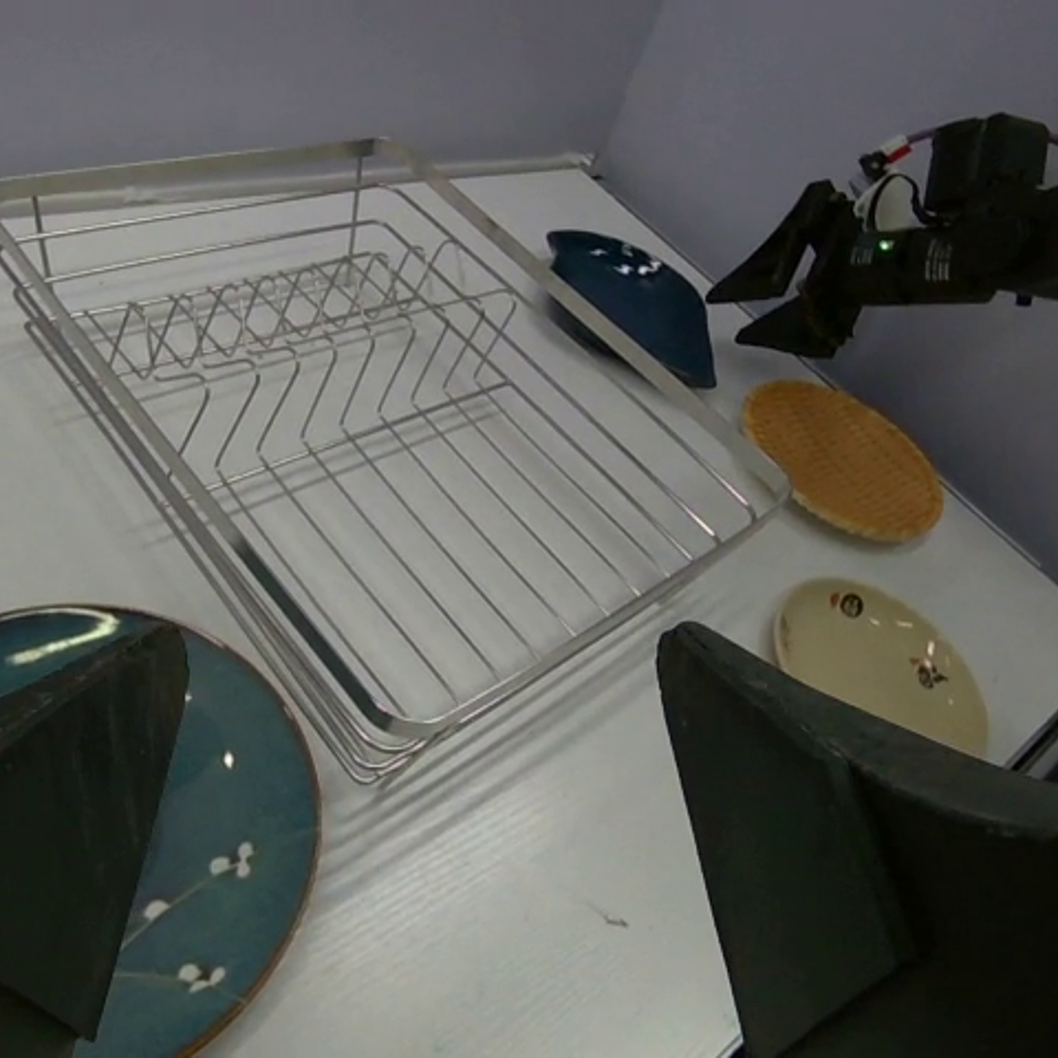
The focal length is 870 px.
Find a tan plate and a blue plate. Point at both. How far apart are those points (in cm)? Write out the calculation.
Tan plate: pixel (849, 640), depth ≈ 58.8 cm
Blue plate: pixel (232, 860), depth ≈ 37.4 cm
Offset in the image plane ≈ 37.4 cm
Depth offset = 58.8 - 37.4 = 21.4 cm
Total distance = sqrt(offset in the image plane^2 + depth offset^2) = sqrt(37.4^2 + 21.4^2) = 43.1 cm
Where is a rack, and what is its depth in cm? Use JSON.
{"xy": [428, 501], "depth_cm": 56.2}
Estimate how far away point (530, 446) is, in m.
0.626
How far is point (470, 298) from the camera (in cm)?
71.1
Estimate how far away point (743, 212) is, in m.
0.911
